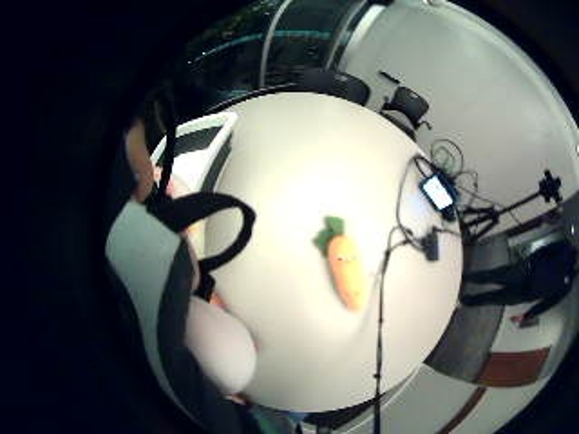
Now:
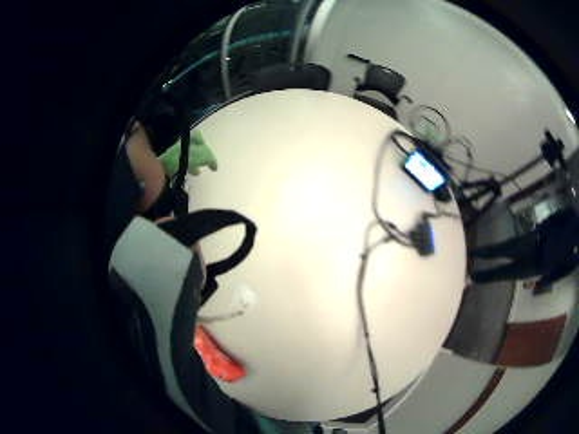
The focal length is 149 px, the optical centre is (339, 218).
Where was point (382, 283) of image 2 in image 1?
[398, 278]
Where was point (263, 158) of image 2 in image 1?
[308, 153]
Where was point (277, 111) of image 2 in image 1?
[321, 114]
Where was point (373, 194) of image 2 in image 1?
[398, 204]
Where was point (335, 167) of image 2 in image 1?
[371, 176]
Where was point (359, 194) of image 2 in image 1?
[387, 202]
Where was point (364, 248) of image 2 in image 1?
[387, 247]
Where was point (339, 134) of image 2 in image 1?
[374, 149]
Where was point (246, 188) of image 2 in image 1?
[291, 175]
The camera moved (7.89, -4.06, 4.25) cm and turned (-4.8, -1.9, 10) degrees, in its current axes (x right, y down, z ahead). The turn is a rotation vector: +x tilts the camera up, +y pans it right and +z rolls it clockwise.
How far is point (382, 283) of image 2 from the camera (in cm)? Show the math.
Same point in image 1: (398, 278)
Lens distortion: too large to triangulate
Estimated depth ≈ 26.4 cm
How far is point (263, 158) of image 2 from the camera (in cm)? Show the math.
Same point in image 1: (308, 153)
Lens distortion: too large to triangulate
Estimated depth ≈ 29.4 cm
